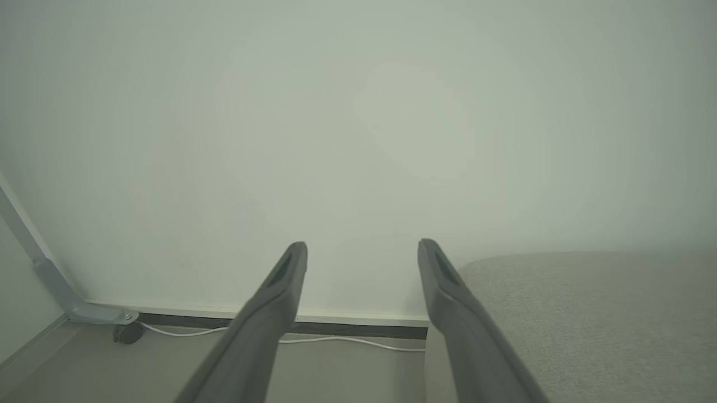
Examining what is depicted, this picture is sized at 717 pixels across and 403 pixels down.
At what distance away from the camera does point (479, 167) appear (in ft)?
1.565

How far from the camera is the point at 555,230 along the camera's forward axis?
0.521 meters

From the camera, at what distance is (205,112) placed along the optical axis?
1.586 feet

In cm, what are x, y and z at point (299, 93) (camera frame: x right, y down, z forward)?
(-9.3, -21.1, 45.1)

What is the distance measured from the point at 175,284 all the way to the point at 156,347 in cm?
17.8

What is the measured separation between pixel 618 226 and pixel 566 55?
0.339m

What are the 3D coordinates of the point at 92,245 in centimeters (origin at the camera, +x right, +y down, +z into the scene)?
(-65.7, 5.9, 66.6)

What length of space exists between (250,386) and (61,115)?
0.748 m

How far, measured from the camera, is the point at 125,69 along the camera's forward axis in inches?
18.12

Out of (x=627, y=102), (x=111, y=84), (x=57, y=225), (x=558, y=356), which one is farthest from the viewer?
(x=57, y=225)

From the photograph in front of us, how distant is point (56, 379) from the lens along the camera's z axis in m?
0.628

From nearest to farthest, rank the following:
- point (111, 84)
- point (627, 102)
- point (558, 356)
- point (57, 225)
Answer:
1. point (558, 356)
2. point (627, 102)
3. point (111, 84)
4. point (57, 225)

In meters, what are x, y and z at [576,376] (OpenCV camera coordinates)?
(0.184, 0.130, 0.221)

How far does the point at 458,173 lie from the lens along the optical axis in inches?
19.19

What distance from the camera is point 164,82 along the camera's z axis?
0.465 meters

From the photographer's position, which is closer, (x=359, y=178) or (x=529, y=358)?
(x=529, y=358)

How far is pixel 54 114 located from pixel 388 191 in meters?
0.667

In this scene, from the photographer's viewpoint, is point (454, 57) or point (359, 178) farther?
point (359, 178)

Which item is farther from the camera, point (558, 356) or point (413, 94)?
point (413, 94)

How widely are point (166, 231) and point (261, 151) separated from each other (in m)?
0.323

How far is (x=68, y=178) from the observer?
1.891 ft

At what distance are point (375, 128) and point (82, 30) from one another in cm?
52.2

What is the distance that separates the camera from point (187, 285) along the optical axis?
2.305 ft
